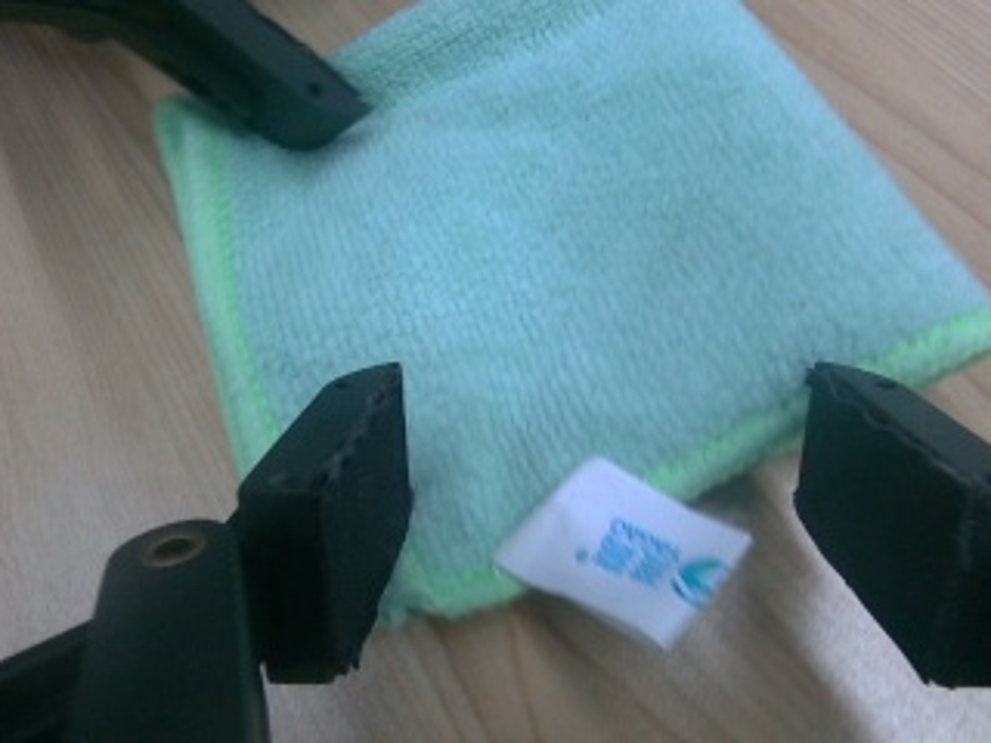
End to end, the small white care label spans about 1 inch.
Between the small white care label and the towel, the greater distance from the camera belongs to the towel.
